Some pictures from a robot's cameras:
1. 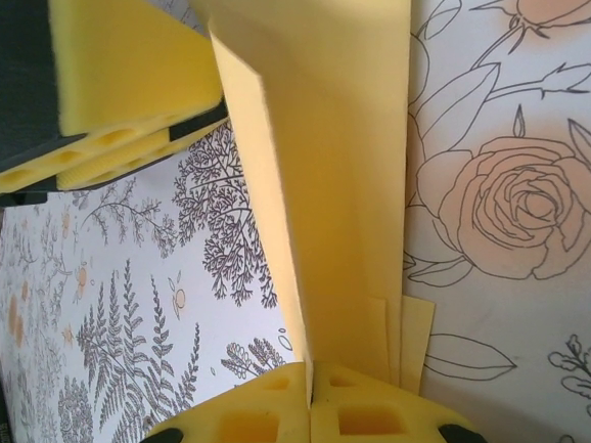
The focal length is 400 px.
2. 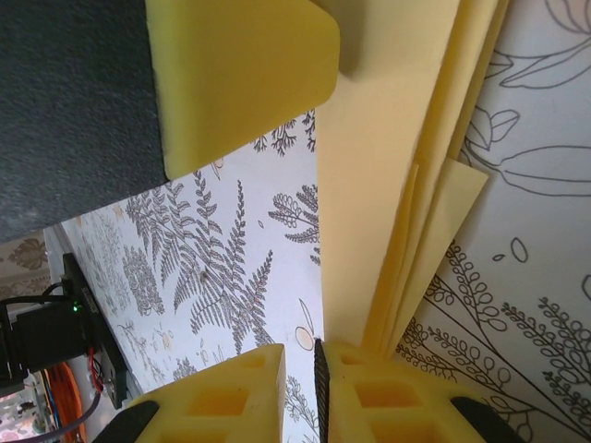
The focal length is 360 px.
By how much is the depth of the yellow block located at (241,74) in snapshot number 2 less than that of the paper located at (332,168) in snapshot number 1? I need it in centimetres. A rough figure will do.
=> 4 cm.
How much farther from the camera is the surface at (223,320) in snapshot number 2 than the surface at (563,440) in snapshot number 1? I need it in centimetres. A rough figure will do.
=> 10 cm.
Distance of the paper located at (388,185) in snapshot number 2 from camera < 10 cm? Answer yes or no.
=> Yes.
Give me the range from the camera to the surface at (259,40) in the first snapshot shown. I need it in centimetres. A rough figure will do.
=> Approximately 10 cm.
